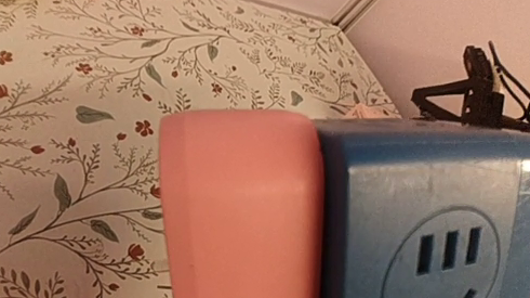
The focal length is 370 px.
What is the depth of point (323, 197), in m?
0.064
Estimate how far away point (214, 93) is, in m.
0.364
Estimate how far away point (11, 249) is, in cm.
19.7
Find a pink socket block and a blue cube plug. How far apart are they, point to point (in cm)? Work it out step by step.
Pink socket block: pixel (241, 171), depth ≈ 6.1 cm
Blue cube plug: pixel (436, 209), depth ≈ 6.3 cm
Difference in the image plane ≈ 3.7 cm
Depth difference = 6.3 - 6.1 = 0.2 cm
Distance = sqrt(difference in the image plane^2 + depth difference^2) = sqrt(3.7^2 + 0.2^2) = 3.7 cm
